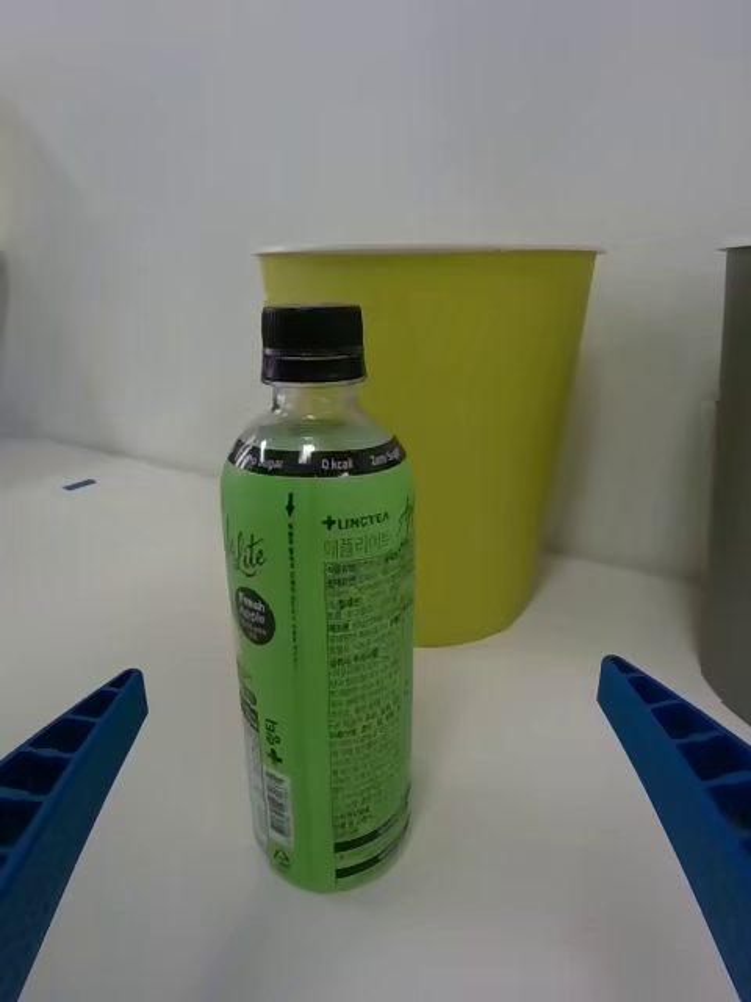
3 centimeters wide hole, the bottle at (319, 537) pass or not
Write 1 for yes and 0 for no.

0

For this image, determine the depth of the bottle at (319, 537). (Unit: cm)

17.5 centimeters

